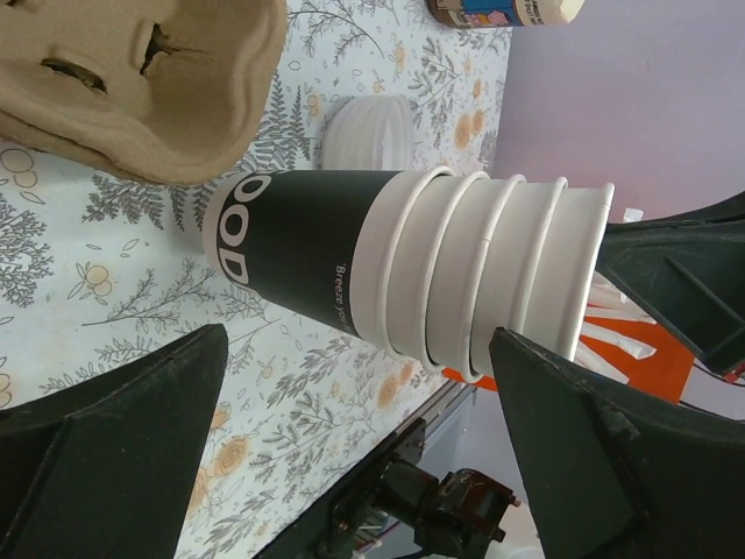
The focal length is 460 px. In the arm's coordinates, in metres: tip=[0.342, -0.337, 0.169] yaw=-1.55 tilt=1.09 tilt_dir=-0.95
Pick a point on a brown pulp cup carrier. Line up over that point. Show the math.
Brown pulp cup carrier: pixel (143, 90)
Where the gripper would land: (111, 264)
Gap right in the picture ≈ 0.006 m
Gap up in the picture ≈ 0.079 m
Picture right, in the arm's axes = (cos(yaw), sin(yaw)) = (cos(-1.55), sin(-1.55)) = (0.021, -1.000)
Picture up, in the arm's axes = (-sin(yaw), cos(yaw)) = (1.000, 0.021)
Move = gap right * picture right + gap up * picture up = 0.006 * (0.021, -1.000) + 0.079 * (1.000, 0.021) = (0.079, -0.004) m
Target = tip + move = (0.342, -0.337) + (0.079, -0.004) = (0.421, -0.341) m
Distance to move = sqrt(0.079^2 + (-0.004)^2) = 0.079 m
Lined up before the move (within 0.02 m)? 0.079 >= 0.02, so no
